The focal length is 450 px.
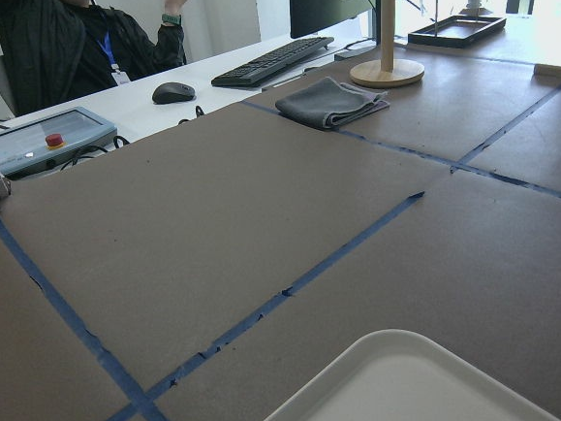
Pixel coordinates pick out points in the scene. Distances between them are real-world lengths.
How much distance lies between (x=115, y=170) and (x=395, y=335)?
0.433 m

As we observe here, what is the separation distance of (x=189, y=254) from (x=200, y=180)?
14.3cm

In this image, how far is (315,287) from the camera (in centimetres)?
35.8

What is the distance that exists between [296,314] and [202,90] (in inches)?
36.67

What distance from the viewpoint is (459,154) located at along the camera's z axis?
52.3cm

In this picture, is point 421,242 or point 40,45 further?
point 40,45

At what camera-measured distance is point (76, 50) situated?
1304 millimetres

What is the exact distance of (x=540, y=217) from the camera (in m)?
0.402

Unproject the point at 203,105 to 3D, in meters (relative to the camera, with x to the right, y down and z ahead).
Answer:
(-0.181, -0.249, 1.078)

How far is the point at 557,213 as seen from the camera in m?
0.405

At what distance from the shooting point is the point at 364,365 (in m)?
0.284

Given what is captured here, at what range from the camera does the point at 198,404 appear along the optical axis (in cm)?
28.1

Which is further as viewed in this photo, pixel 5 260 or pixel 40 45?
pixel 40 45

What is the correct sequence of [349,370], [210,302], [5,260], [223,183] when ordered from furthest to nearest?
[223,183] → [5,260] → [210,302] → [349,370]

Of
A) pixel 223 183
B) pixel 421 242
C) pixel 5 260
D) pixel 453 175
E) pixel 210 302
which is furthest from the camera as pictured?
pixel 223 183

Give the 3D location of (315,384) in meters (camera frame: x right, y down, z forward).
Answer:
(0.021, 0.103, 0.267)

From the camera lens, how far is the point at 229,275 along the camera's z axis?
1.257ft

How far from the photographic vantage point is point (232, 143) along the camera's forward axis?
62.1 cm

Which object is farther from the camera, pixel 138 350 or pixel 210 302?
pixel 210 302

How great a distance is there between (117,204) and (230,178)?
0.421ft

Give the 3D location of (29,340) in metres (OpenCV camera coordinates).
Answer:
(-0.190, 0.099, 0.344)

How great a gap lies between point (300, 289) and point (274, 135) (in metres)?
0.319

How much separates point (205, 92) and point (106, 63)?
0.414 m
